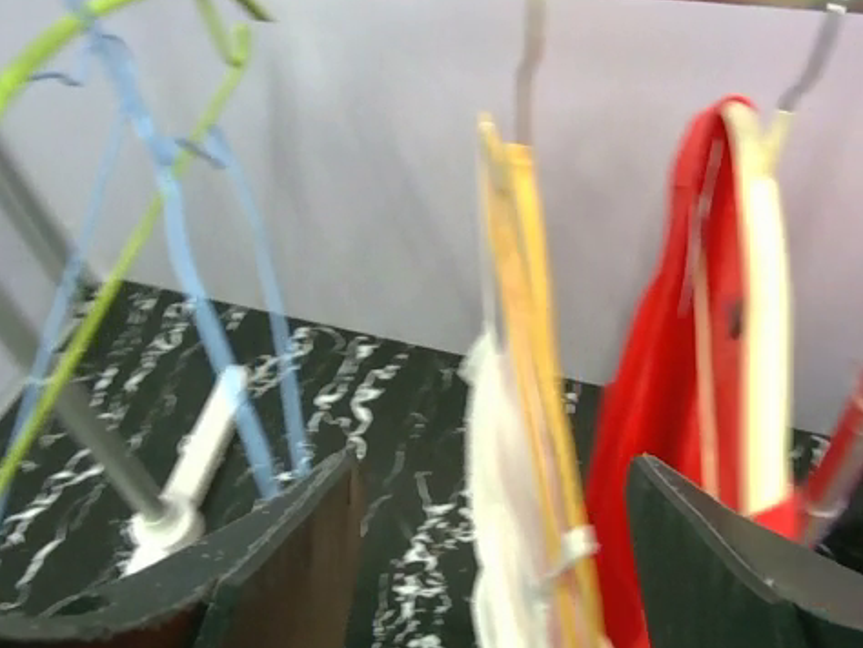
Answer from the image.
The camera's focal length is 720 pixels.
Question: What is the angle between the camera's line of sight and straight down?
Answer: 41°

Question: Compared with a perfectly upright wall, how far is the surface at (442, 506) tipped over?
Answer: 90°

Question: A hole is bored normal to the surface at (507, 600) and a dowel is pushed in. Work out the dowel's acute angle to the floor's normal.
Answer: 68°

